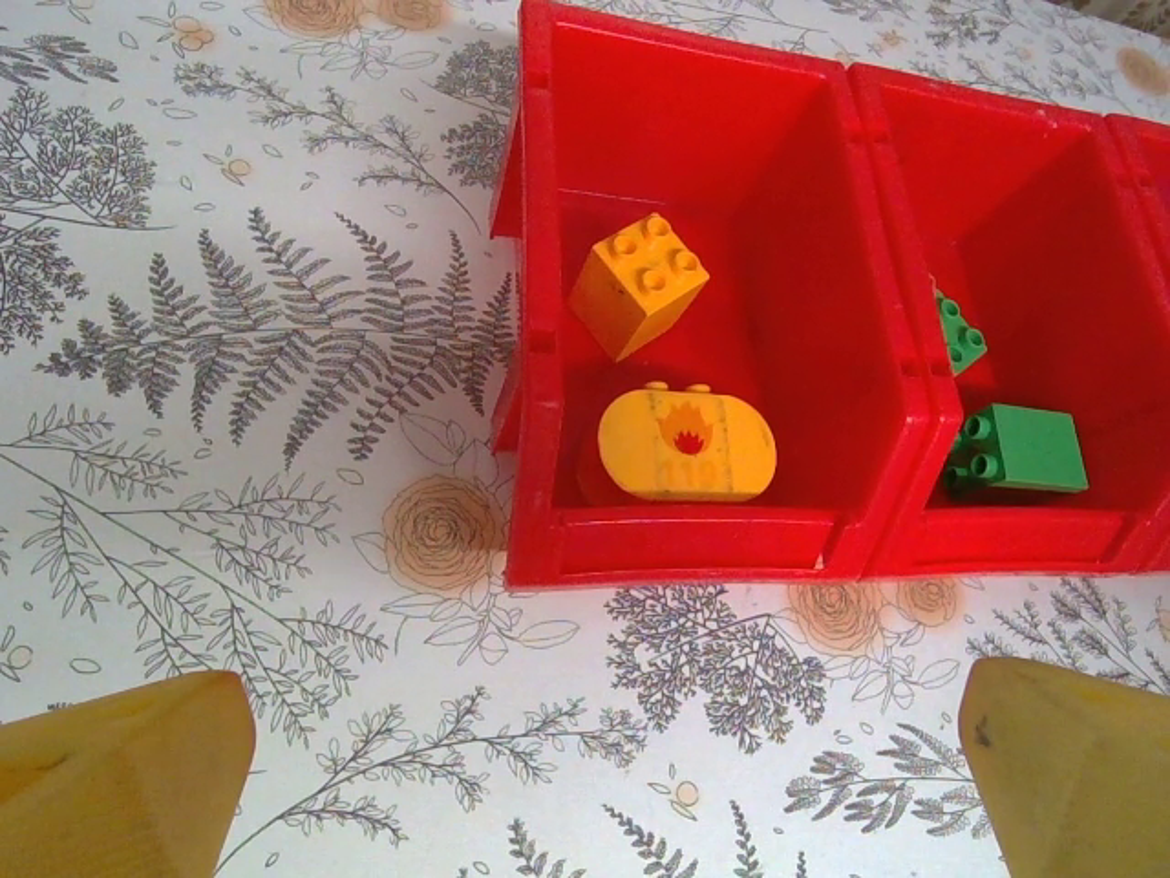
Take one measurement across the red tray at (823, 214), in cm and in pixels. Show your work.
Physical size ≈ 18.2 cm
Edges: (831, 63), (831, 578)
Size in pixels = 578 - 63 = 515 px
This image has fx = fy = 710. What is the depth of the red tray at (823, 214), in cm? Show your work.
Distance = focal length × physical size / size in pixels = 710 × 18.2 / 515 = 25.1 cm
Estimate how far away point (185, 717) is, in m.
0.08
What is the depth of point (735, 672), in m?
0.25
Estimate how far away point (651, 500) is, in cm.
22.9
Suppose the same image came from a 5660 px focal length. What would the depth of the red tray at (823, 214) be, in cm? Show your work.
Distance = focal length × physical size / size in pixels = 5660 × 18.2 / 515 = 200.0 cm
